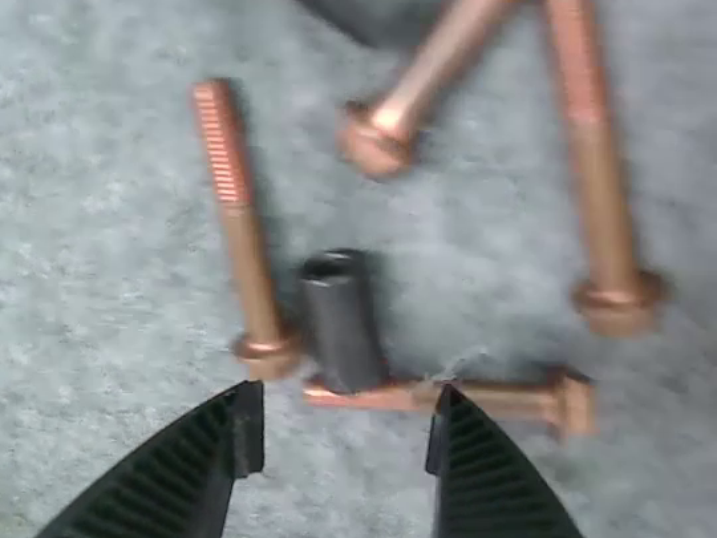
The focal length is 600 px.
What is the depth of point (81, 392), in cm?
19.0
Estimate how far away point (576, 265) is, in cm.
14.8
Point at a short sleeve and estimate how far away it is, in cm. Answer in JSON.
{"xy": [339, 320], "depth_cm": 14.7}
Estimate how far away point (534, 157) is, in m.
0.137
